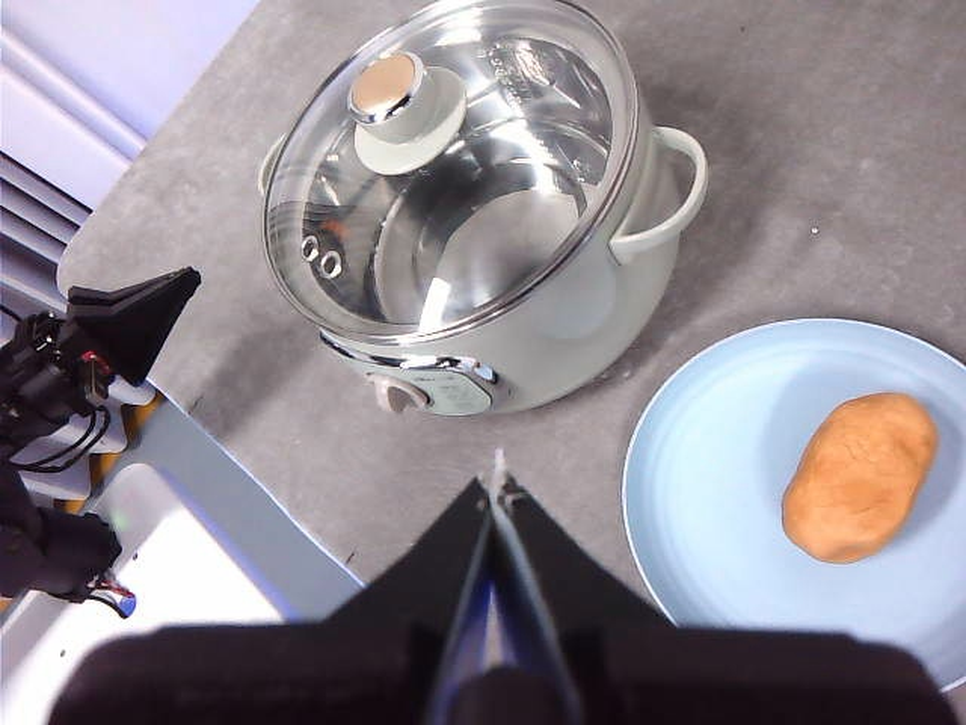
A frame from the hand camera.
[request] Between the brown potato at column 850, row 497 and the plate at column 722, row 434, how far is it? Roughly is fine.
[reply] 4 inches
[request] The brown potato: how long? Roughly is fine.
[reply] 3 inches
